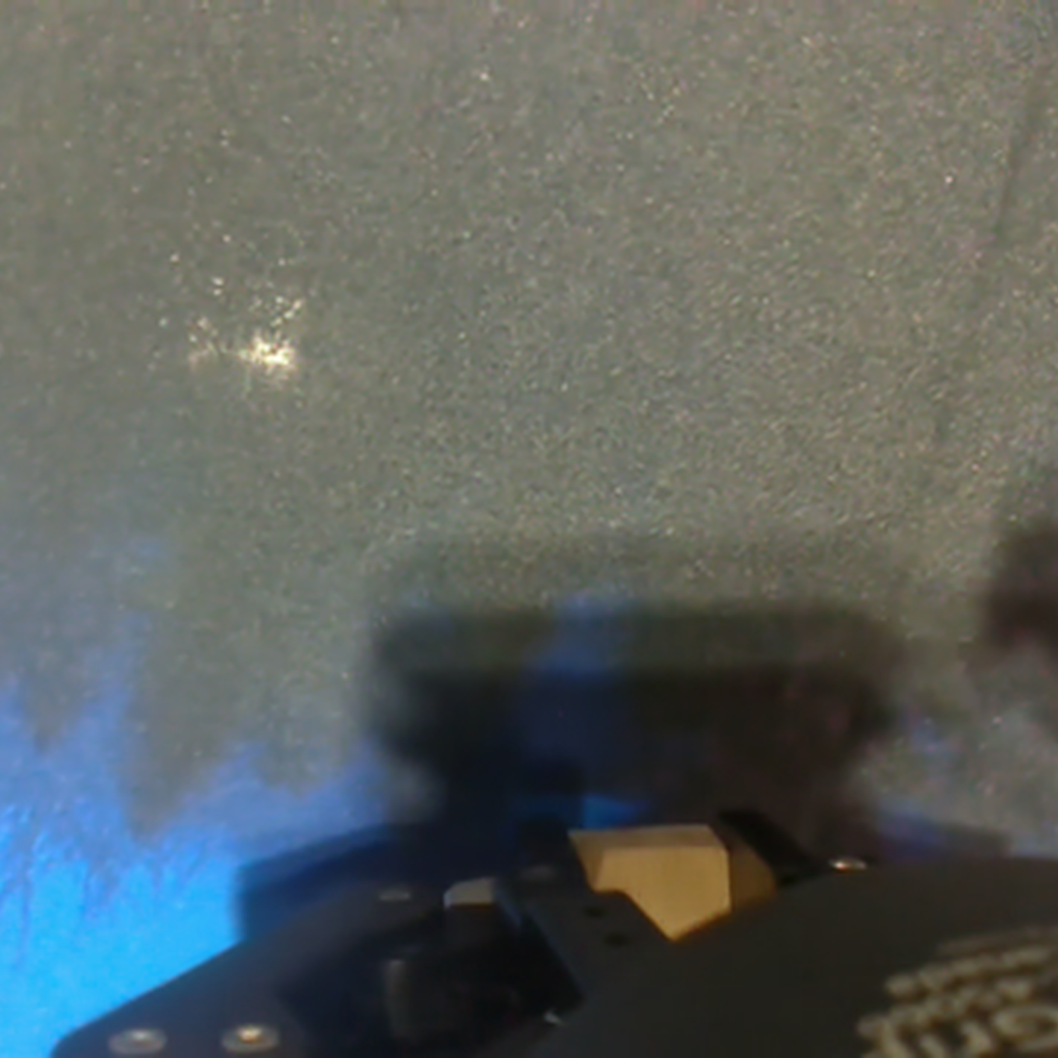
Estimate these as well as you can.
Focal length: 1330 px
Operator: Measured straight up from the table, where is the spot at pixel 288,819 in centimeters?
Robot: about 0cm
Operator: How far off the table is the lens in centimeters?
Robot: about 24cm
